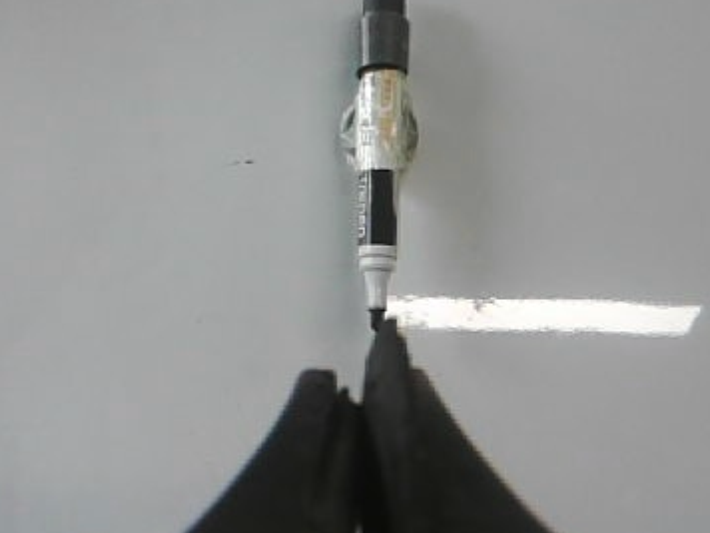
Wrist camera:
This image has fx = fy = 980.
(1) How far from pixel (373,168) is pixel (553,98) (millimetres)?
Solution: ~88 millimetres
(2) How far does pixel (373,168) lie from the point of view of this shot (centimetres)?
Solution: ~35.1 centimetres
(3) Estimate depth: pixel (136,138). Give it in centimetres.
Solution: ~37.8 centimetres
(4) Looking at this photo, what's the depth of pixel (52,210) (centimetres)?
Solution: ~37.2 centimetres
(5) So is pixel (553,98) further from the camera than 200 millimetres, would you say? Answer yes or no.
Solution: Yes
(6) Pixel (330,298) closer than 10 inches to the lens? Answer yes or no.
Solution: No
